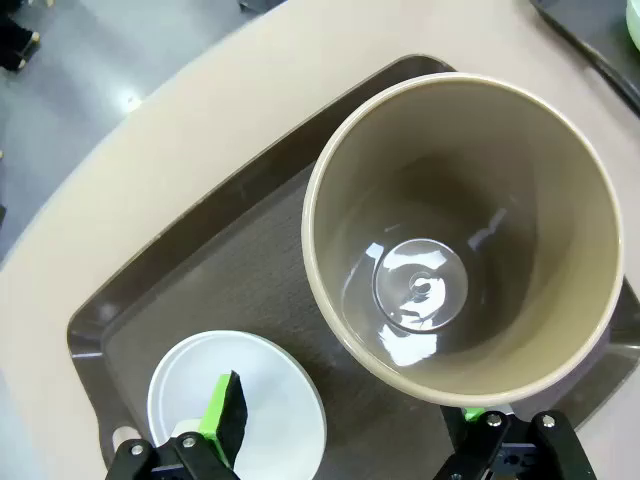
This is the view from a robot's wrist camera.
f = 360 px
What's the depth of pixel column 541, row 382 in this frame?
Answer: About 82 mm.
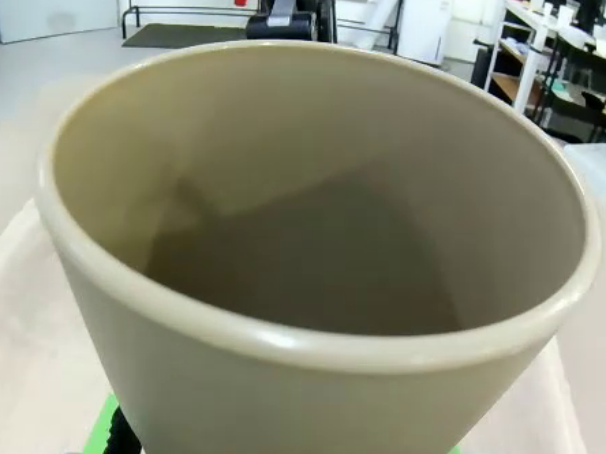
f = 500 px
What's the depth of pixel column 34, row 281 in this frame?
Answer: About 242 mm.
